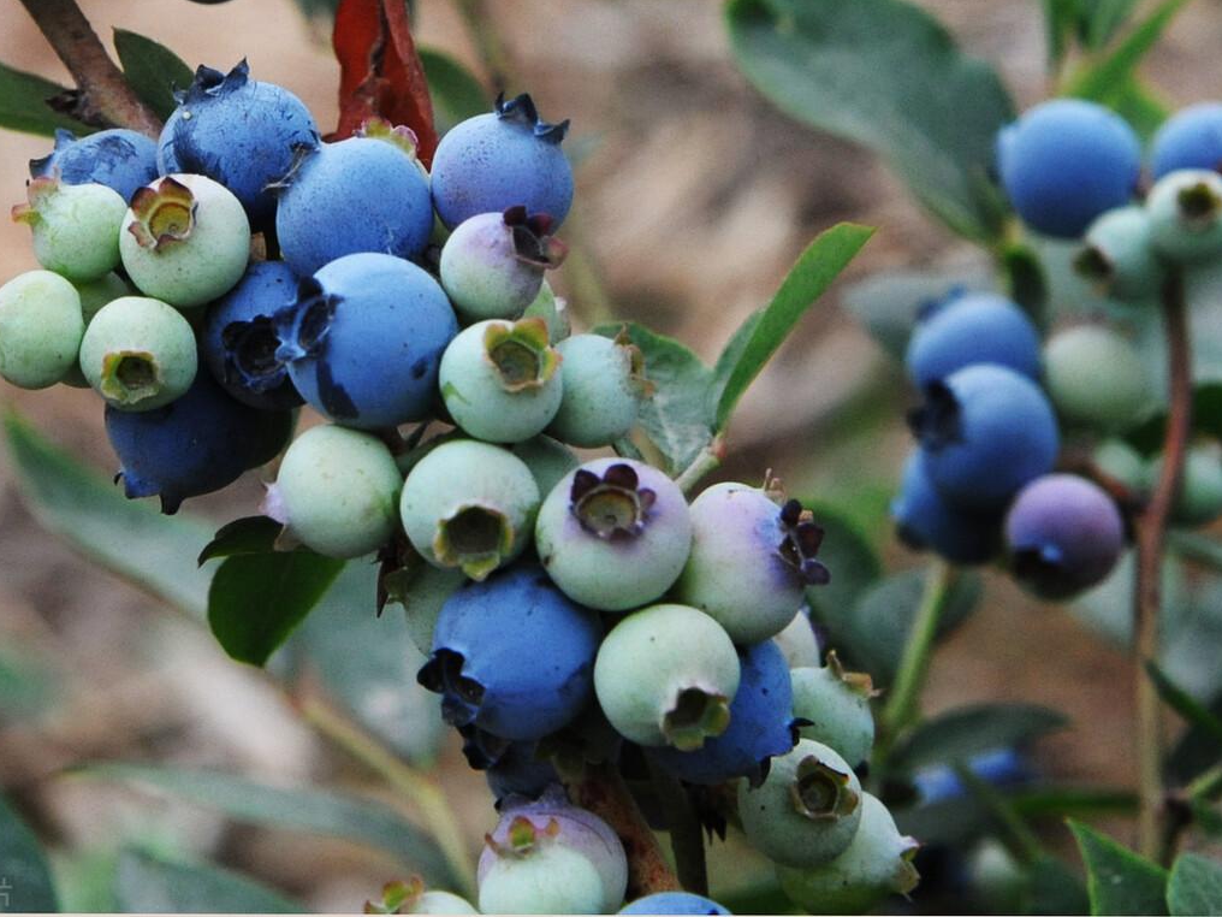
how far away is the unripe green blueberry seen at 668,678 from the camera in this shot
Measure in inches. 7 inches
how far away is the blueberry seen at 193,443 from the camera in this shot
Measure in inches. 8 inches
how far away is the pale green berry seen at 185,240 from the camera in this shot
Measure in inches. 7 inches
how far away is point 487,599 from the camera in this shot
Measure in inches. 7 inches
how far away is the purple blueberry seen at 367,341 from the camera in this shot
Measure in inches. 7 inches
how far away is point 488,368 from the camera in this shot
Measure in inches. 7 inches
